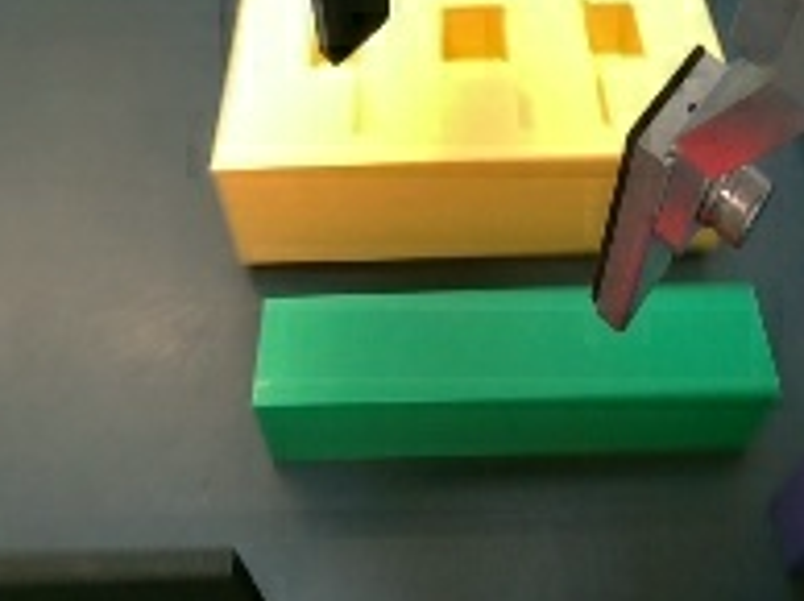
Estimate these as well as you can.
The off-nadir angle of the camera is 34 degrees.
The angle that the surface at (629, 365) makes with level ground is 2 degrees.
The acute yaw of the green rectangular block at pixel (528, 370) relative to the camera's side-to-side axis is 1 degree.
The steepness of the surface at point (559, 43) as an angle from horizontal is 0 degrees.
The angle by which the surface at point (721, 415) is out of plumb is 2 degrees.
